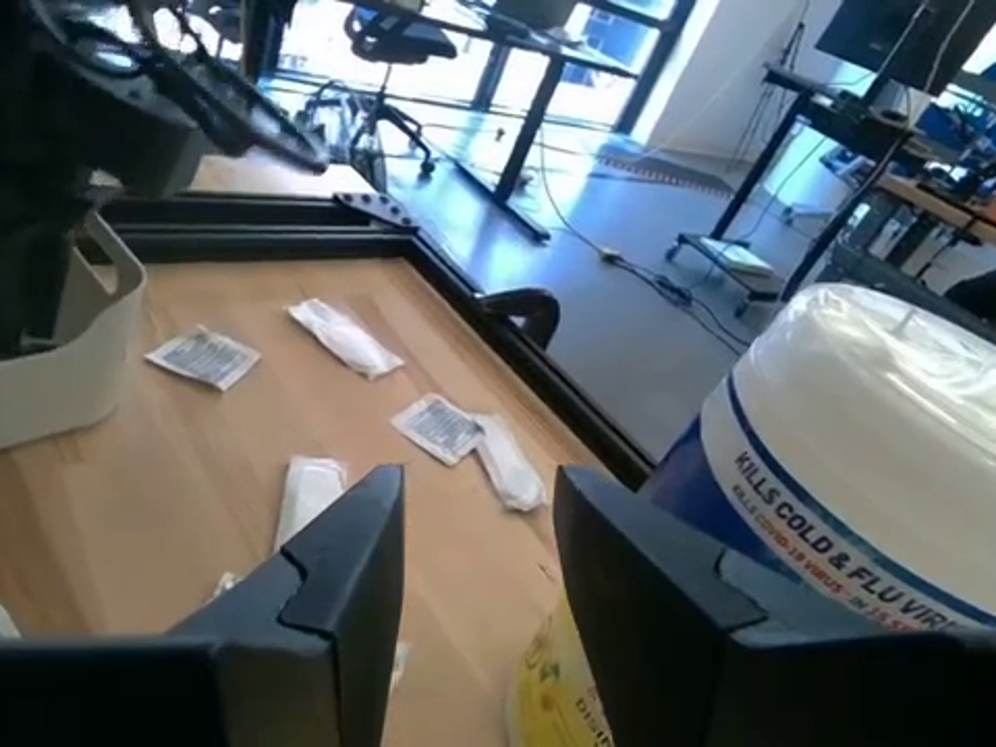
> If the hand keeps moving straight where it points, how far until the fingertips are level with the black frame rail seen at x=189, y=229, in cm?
40 cm
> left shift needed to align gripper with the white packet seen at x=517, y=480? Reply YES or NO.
NO
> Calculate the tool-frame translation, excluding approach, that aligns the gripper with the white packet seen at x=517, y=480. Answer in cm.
right 5 cm and down 15 cm
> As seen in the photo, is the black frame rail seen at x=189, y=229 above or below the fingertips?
above
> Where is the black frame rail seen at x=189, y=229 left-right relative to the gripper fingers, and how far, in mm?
left 185 mm
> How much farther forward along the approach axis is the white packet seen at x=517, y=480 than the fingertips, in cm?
27 cm
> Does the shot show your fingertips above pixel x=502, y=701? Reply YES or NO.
YES
